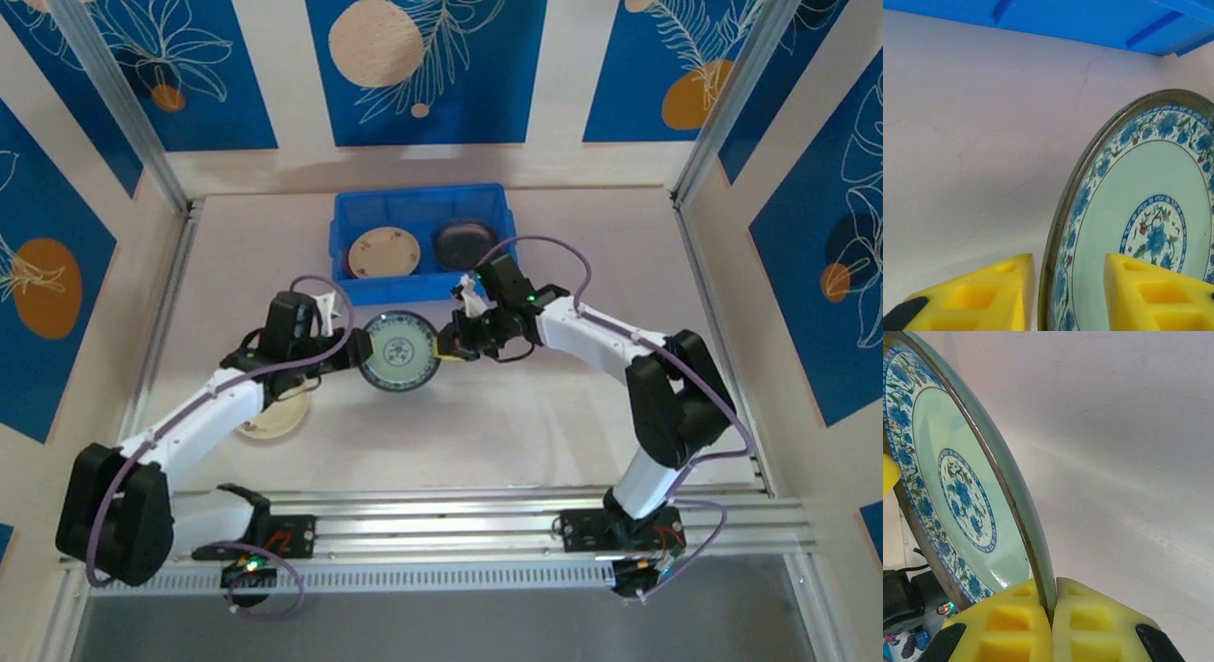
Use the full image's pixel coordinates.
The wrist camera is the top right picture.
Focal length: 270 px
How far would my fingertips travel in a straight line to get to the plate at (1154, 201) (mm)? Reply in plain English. I'd put it at 62 millimetres.
